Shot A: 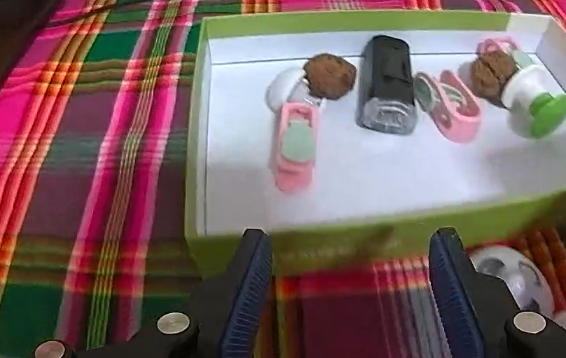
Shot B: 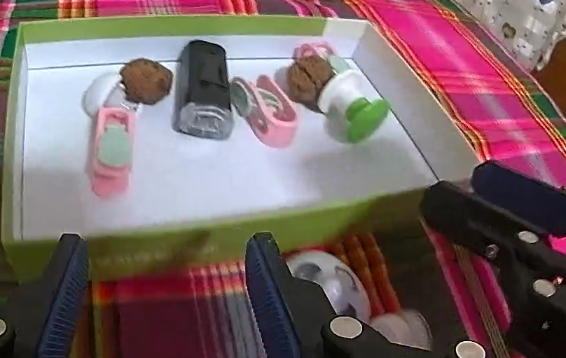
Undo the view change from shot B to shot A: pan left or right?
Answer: right
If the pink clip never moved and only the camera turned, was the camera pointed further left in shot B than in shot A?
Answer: no
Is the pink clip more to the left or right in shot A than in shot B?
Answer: right
